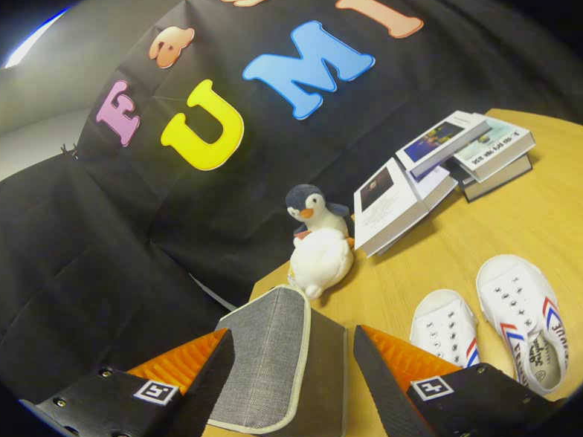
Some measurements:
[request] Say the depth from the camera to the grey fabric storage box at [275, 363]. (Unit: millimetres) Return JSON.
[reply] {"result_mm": 213}
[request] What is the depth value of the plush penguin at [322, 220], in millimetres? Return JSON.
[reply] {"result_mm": 625}
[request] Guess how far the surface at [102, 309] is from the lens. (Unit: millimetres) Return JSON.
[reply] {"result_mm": 657}
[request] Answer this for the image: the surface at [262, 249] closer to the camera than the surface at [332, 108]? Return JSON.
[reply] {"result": false}
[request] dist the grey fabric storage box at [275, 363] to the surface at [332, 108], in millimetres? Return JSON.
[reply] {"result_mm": 766}
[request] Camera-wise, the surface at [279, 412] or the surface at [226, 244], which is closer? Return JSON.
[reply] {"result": "surface at [279, 412]"}
